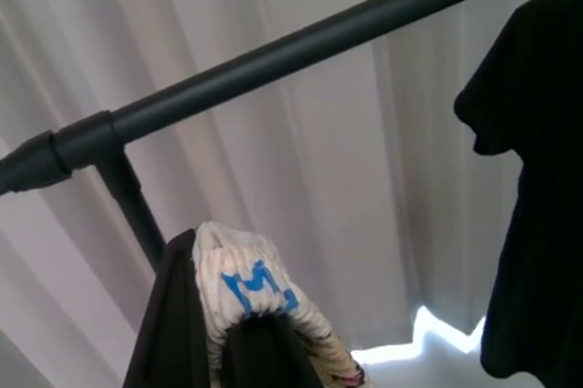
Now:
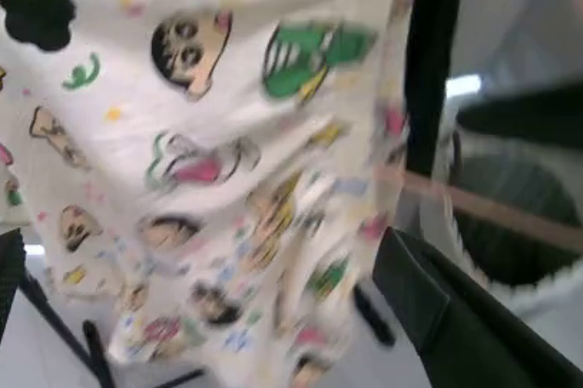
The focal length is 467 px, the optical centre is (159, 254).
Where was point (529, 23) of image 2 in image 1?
out of view
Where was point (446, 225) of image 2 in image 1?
out of view
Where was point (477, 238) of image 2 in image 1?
out of view
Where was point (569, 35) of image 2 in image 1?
out of view
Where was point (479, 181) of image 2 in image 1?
out of view
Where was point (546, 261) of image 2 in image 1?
out of view
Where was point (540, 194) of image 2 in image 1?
out of view
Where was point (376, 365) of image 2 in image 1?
out of view
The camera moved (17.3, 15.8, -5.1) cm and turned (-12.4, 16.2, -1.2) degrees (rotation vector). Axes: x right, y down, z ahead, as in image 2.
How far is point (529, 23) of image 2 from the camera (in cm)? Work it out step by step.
In image 1: out of view, so can't triangulate
Depth ≈ 143.6 cm
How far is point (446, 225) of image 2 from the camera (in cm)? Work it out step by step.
In image 1: out of view, so can't triangulate
Depth ≈ 86.5 cm
